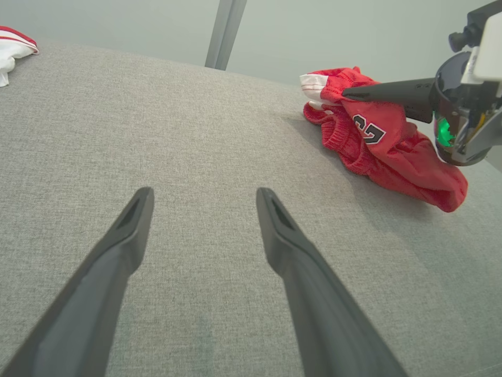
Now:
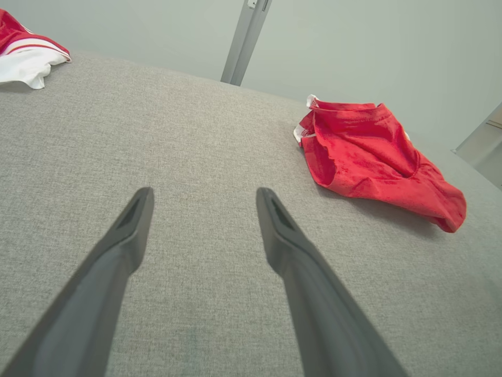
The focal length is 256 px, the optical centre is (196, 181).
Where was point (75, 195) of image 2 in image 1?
[47, 208]
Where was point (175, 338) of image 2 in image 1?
[169, 362]
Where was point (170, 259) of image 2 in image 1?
[159, 272]
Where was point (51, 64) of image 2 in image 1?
[16, 58]
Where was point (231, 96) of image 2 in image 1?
[217, 82]
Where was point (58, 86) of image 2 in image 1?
[25, 82]
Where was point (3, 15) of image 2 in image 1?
out of view
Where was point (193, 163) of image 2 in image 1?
[178, 160]
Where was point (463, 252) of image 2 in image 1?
[463, 235]
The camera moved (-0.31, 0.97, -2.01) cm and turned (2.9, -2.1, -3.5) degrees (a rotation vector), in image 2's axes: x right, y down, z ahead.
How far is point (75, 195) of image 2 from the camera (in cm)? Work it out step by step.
In image 1: (47, 208)
Lens distortion: small
With the camera's turn undone = (47, 208) rotated by (-2.9, 2.1, 3.5) degrees = (57, 212)
Disparity in x = 57 - 75 = -18 px
Pixels from centre = 57 - 196 = -139 px
Depth = (focal length * move right - pixels from centre * move ahead) / disparity = (256 * (-0.31) - (-139) * (-2.01)) / (-18) = (-79.36 - 279.39) / (-18) = -358.75 / (-18) = 19.9 cm
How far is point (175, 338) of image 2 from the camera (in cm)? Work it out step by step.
In image 1: (169, 362)
Lens distortion: small
With the camera's turn undone = (169, 362) rotated by (-2.9, 2.1, 3.5) degrees = (166, 380)
Disparity in y = 380 - 338 = 42 px
Pixels from centre = 380 - 181 = 199 px
Depth = (focal length * move down - pixels from centre * move ahead) / disparity = (256 * 0.97 - 199 * (-2.01)) / 42 = (248.32 - (-399.99)) / 42 = 648.31 / 42 = 15.4 cm
